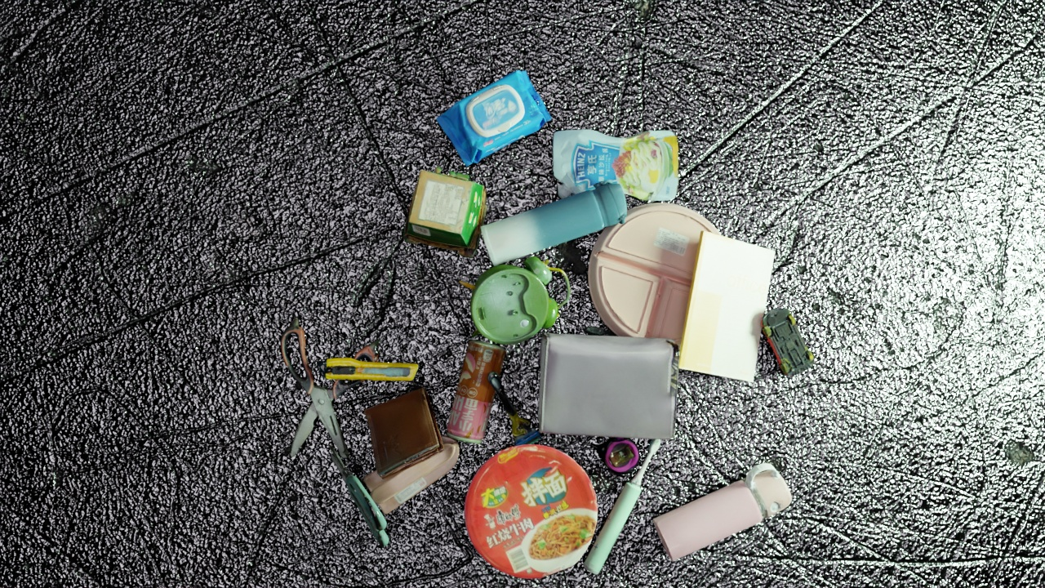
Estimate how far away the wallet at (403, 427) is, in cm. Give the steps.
Edge pixels: (372, 444), (435, 420)
Actual span parallel to the image plane ≈ 10.0 cm
Span in the image = √((435 - 372)² + (444 - 420)²) = 67 px
Focal length ≈ 750 px
Distance from the camera = focal length · actual span / span in the image = 750 · 10.0 / 67 = 111.9 cm
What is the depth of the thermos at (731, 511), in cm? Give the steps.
Edge pixels: (662, 544), (784, 480)
Actual span parallel to the image plane ≈ 20.3 cm
Span in the image = √((784 - 662)² + (544 - 480)²) = 138 px
Distance from the camera = focal length · actual span / span in the image = 750 · 20.3 / 138 = 110.3 cm
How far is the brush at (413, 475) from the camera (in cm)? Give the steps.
Edge pixels: (370, 494), (459, 449)
Actual span parallel to the image plane ≈ 14.7 cm
Span in the image = √((459 - 370)² + (494 - 449)²) = 100 px
Distance from the camera = focal length · actual span / span in the image = 750 · 14.7 / 100 = 110.2 cm
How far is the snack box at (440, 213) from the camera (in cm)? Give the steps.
Edge pixels: (458, 174), (439, 248)
Actual span parallel to the image plane ≈ 11.2 cm
Span in the image = √((458 - 439)² + (248 - 174)²) = 76 px
Distance from the camera = focal length · actual span / span in the image = 750 · 11.2 / 76 = 110.5 cm
